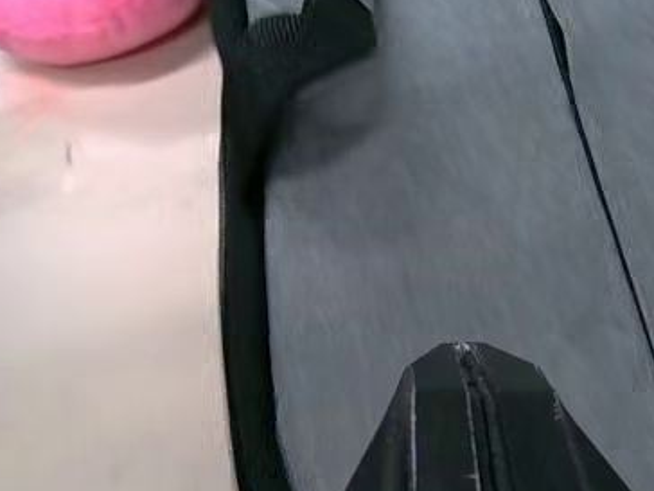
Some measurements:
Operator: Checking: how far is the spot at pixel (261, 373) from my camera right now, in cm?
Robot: Somewhere near 15.3 cm.
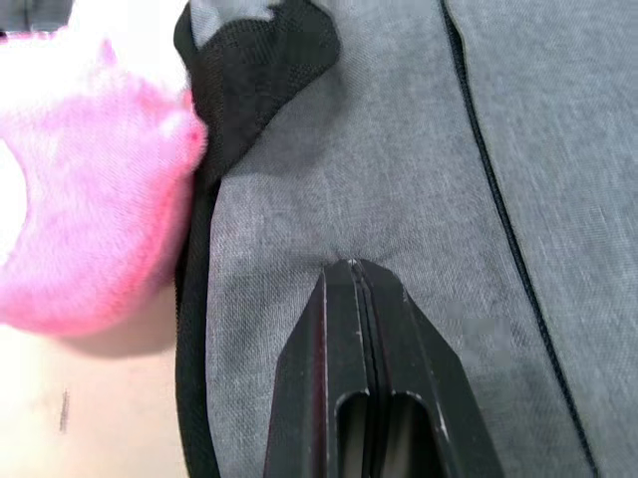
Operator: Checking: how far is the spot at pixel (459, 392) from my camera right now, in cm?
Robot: Somewhere near 6.1 cm.
